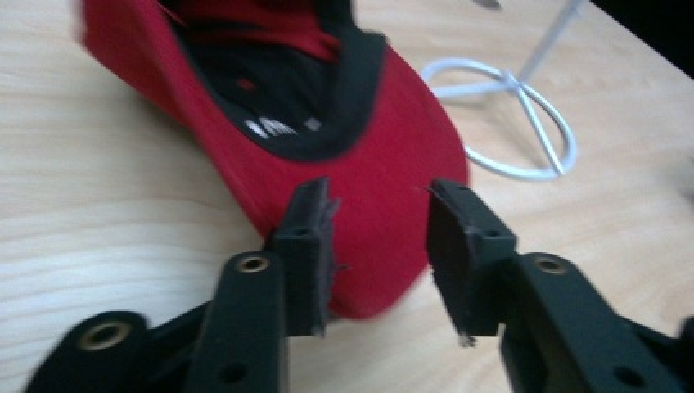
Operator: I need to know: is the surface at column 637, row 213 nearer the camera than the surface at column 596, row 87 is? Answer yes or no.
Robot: yes
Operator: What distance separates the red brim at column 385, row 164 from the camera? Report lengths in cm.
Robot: 21.1cm
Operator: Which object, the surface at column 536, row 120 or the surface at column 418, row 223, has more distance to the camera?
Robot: the surface at column 536, row 120
